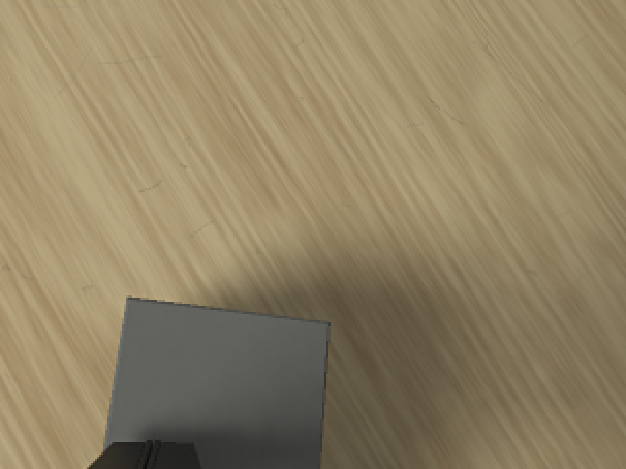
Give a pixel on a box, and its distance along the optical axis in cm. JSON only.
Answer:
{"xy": [236, 430], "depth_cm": 15.8}

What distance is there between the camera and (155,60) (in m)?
0.26

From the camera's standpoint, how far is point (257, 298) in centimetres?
24.7

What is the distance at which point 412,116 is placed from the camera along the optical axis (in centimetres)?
28.5

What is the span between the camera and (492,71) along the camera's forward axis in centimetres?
30.1

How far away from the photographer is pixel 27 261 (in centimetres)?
22.9

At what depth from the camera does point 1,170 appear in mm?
234

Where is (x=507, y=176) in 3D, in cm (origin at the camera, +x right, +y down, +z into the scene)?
(8.3, -2.5, 28.9)

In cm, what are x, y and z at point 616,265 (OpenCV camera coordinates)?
(12.9, 1.3, 29.1)

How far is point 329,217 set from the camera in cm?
26.3

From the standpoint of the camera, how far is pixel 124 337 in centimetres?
15.7
